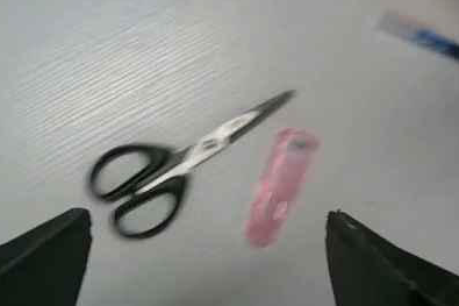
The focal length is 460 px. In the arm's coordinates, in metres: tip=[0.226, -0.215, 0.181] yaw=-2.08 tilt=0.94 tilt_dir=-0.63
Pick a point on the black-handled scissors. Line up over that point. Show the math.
Black-handled scissors: at (165, 176)
Spot straight below the gripper: (175, 202)
Offset right in the image ≈ -0.007 m
Offset up in the image ≈ 0.018 m
Image right, in the arm's axes = (cos(yaw), sin(yaw)) = (cos(-2.08), sin(-2.08)) = (-0.487, -0.873)
Image up, in the arm's axes = (-sin(yaw), cos(yaw)) = (0.873, -0.487)
Move = offset right * image right + offset up * image up = -0.007 * (-0.487, -0.873) + 0.018 * (0.873, -0.487) = (0.019, -0.003) m
Target = tip + move = (0.226, -0.215) + (0.019, -0.003) = (0.245, -0.218) m
Length of the move = sqrt(0.019^2 + (-0.003)^2) = 0.019 m
Lined up to begin with (within 0.02 m)? 0.019 < 0.02, so yes
